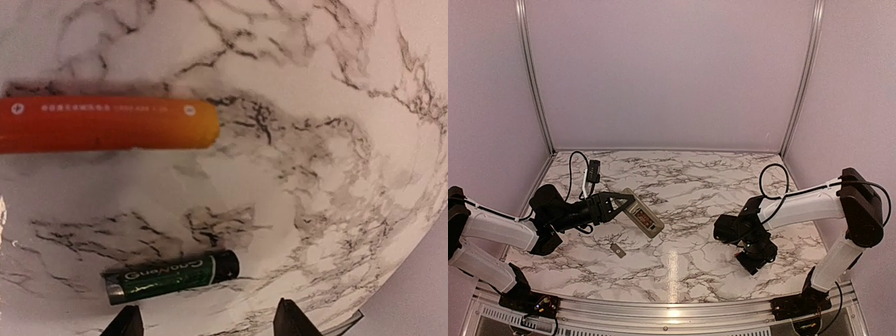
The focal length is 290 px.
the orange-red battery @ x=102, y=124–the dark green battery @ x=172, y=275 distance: 5.3 cm.
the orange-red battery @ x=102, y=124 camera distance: 4.6 cm.
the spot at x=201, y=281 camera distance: 8.5 cm.
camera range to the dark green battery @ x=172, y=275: 8.1 cm.
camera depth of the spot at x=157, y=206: 7.3 cm.
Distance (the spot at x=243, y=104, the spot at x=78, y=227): 5.0 cm.
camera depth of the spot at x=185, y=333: 12.4 cm.
